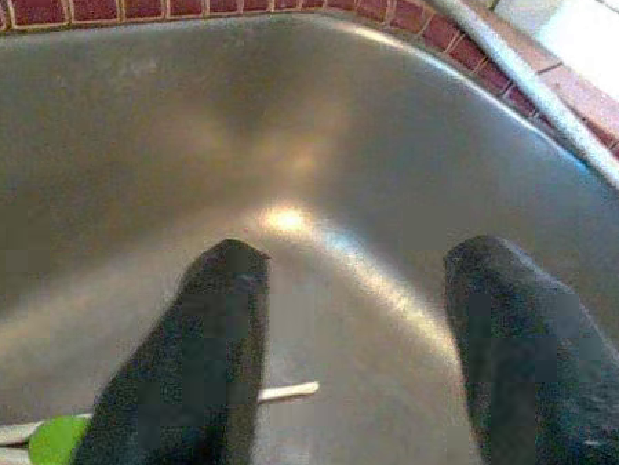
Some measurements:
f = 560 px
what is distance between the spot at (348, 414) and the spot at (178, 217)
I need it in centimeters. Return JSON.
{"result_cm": 13}
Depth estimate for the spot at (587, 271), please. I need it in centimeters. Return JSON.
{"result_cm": 26}
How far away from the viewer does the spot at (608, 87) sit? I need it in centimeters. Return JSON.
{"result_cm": 31}
